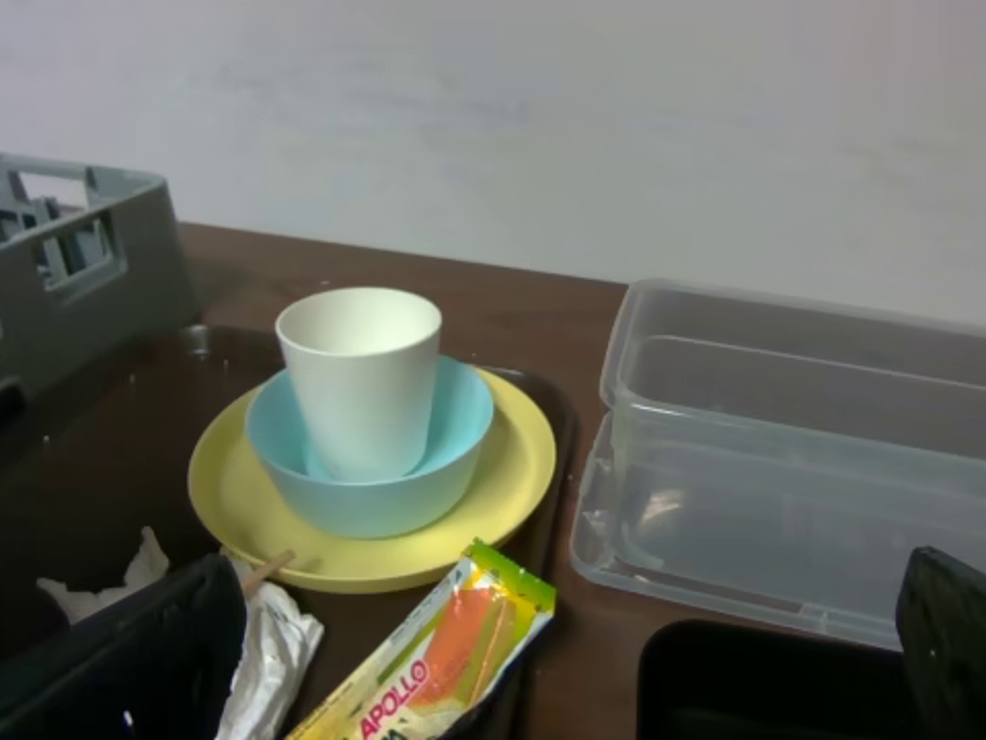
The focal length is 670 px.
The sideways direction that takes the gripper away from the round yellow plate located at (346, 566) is right.
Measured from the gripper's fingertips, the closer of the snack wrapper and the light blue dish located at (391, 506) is the snack wrapper.
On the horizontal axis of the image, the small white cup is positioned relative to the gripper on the left.
